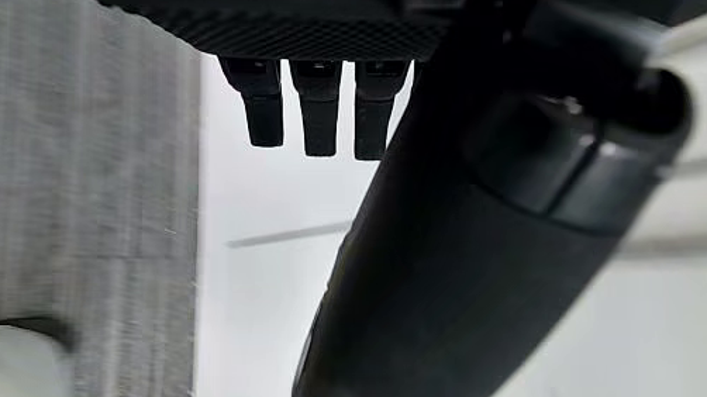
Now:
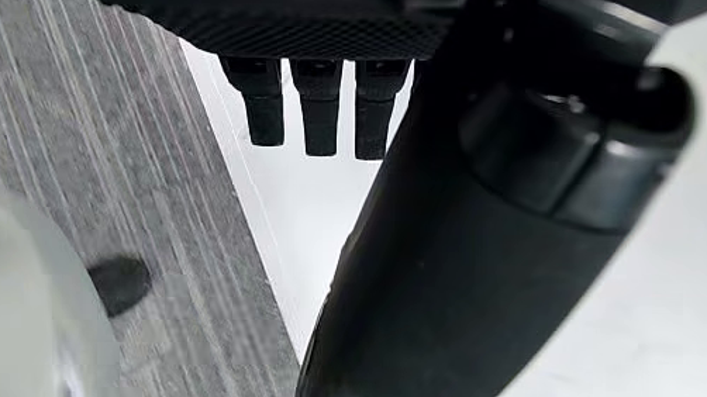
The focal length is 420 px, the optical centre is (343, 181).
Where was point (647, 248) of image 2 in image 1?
out of view
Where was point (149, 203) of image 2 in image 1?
[104, 269]
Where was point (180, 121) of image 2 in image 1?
[175, 189]
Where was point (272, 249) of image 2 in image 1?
[212, 363]
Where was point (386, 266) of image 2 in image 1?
on the gripper
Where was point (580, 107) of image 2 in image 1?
on the gripper
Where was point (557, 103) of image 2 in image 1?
on the gripper
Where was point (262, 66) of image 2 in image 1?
on the gripper
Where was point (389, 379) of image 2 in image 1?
on the gripper
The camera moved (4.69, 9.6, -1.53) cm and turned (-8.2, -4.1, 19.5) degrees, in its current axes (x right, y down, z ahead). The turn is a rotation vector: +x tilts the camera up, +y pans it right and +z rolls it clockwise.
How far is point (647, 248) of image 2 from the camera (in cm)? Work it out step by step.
In image 1: out of view, so can't triangulate
Depth ≈ 18.3 cm
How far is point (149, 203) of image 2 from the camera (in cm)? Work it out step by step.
In image 1: (104, 269)
Lens distortion: small
With the camera's turn undone = (104, 269) rotated by (8.2, 4.1, -19.5) degrees = (178, 271)
Shift in y = 271 - 203 = 68 px
Pixels from centre = 271 - 181 = 90 px
Depth = (focal length * move down - pixels from centre * move ahead) / shift = (420 * 9.6 - 90 * (-1.53)) / 68 = (4032 - (-137.7)) / 68 = 4169.7 / 68 = 61.3 cm
